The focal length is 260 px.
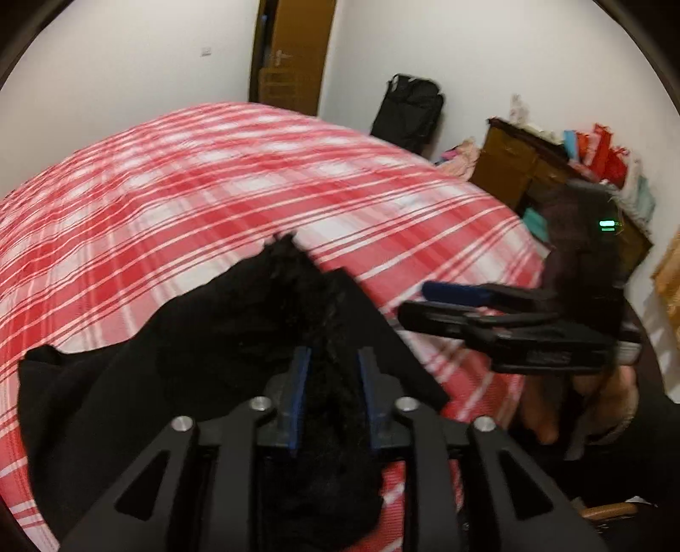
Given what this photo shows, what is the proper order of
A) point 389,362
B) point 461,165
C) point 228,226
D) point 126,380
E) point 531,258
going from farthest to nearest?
point 461,165 → point 531,258 → point 228,226 → point 389,362 → point 126,380

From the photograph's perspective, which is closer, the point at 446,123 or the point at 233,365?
the point at 233,365

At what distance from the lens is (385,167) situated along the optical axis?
0.502m

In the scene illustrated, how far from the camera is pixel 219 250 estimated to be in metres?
0.263

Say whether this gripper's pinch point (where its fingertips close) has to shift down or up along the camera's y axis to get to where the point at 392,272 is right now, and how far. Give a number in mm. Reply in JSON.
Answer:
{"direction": "up", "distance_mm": 53}

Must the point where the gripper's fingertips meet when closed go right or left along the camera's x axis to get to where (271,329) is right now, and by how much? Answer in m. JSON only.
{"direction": "left", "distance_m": 0.039}

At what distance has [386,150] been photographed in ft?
1.995

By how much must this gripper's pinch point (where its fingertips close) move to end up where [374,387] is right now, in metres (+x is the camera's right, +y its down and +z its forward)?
(0.015, 0.000, -0.044)

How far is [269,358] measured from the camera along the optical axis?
0.160m

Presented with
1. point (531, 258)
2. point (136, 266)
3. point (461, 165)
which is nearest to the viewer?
point (136, 266)

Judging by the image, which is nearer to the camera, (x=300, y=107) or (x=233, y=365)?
(x=233, y=365)

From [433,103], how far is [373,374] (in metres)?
2.173

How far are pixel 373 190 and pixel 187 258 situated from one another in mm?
310

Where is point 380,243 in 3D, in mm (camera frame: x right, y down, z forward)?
(58, -56, 308)

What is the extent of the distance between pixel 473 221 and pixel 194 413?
47.2cm

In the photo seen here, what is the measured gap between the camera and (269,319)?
0.164 m

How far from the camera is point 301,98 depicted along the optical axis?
2002 mm

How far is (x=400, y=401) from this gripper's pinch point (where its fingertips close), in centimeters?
5.9

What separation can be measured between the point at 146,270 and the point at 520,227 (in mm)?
694

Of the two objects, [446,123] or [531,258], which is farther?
[446,123]

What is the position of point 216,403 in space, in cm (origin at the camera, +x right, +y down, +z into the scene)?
(-7.3, 7.2, 14.2)

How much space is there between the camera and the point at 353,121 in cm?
225.3

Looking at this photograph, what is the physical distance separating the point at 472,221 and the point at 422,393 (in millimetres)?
345

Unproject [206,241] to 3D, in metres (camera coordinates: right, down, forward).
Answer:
(-0.143, -0.054, 0.270)

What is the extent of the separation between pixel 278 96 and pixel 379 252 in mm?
2285

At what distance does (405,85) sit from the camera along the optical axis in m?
1.612

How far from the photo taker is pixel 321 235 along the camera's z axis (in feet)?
0.990
